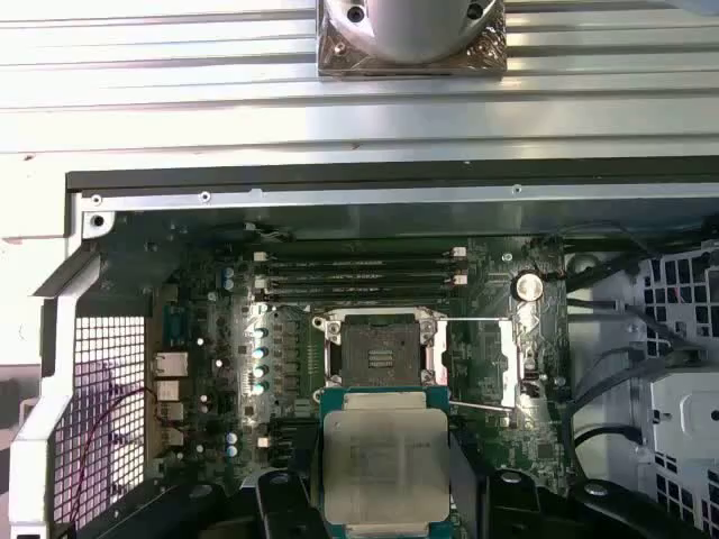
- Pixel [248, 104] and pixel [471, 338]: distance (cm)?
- 26.7 centimetres
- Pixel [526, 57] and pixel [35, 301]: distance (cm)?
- 39.6 centimetres
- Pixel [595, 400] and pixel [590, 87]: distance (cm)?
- 25.8 centimetres
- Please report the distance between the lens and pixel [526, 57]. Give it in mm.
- 379 millimetres
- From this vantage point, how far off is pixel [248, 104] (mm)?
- 380 millimetres
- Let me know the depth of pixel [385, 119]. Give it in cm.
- 37.6 centimetres
